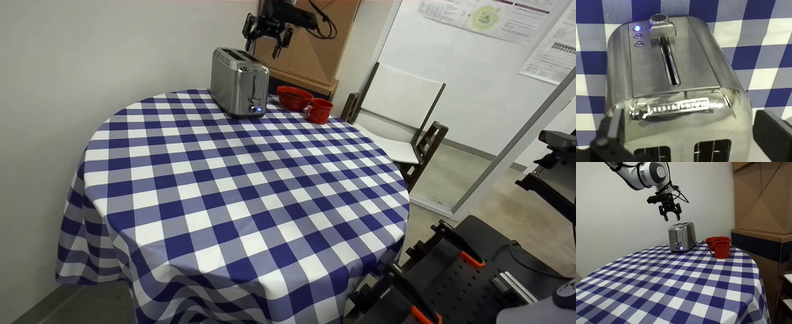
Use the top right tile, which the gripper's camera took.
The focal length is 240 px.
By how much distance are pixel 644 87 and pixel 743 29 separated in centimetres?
21.5

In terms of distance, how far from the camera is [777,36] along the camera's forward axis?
39.8 centimetres

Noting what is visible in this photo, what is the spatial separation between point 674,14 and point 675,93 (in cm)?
16.6

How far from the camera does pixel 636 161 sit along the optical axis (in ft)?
0.30

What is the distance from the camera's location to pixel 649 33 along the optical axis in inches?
11.54

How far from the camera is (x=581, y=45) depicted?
34.5 centimetres

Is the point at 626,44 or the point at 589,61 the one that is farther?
the point at 589,61

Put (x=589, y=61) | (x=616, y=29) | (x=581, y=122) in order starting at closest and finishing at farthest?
(x=616, y=29)
(x=589, y=61)
(x=581, y=122)

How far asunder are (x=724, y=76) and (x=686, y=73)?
3.5 cm

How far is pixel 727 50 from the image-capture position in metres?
0.40

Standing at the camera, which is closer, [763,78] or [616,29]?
[616,29]

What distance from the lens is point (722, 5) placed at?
0.35 m

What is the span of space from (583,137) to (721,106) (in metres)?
0.33

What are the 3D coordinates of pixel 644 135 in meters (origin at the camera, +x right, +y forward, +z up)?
(-0.036, 0.214, -0.049)

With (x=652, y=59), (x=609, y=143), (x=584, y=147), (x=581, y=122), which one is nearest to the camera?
(x=609, y=143)

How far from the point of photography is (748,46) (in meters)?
0.40

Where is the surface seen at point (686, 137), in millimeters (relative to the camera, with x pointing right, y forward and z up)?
(2, 221, -51)

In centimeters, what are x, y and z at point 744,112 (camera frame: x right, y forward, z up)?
(5.3, 22.9, -2.9)

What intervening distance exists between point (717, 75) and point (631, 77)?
83 mm

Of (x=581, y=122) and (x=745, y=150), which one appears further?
(x=581, y=122)

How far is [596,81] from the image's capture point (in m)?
0.38

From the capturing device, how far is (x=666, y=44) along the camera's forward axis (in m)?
0.28

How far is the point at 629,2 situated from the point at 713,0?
115mm
